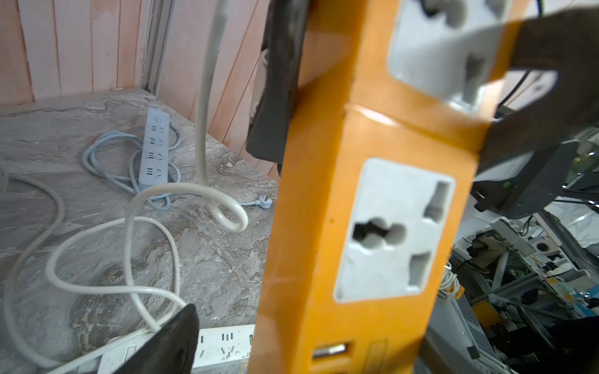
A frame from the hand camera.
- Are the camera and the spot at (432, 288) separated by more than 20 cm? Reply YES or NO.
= NO
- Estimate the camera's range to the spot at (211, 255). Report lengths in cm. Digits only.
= 38.7
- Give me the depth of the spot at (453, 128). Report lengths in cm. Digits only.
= 5.8
